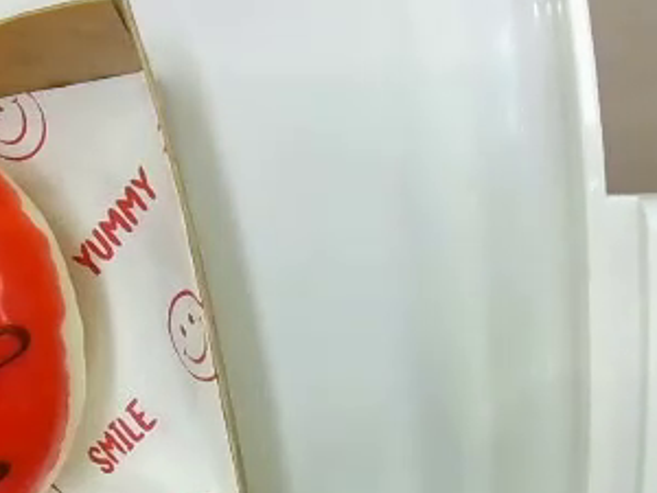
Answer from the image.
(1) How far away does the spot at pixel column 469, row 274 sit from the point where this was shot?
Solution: 13.8 cm
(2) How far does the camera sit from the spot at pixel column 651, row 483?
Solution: 12.4 cm
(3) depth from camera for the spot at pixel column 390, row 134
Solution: 13.9 cm
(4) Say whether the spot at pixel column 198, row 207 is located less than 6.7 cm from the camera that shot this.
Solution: Nope
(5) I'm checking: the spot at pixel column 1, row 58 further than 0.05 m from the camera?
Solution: Yep
